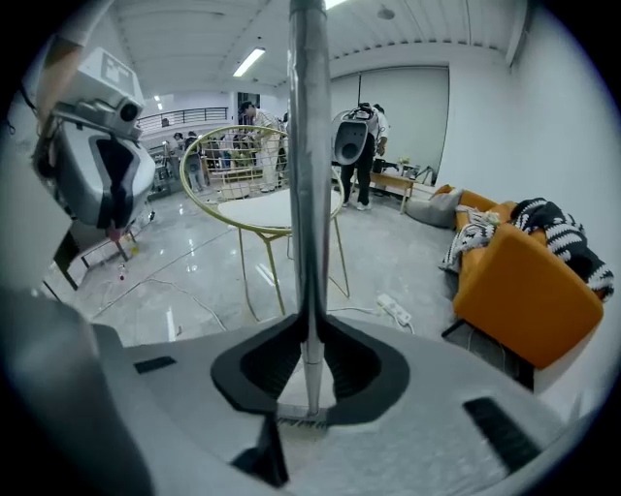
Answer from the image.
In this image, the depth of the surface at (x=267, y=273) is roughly 32.8 inches.
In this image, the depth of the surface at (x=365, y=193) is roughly 65.9 inches.
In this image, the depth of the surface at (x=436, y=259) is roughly 38.4 inches.
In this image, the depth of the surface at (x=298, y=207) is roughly 2.7 inches.
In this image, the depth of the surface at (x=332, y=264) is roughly 36.1 inches.
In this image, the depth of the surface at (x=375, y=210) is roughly 72.4 inches.
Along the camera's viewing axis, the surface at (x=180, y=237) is 44.6 inches out.
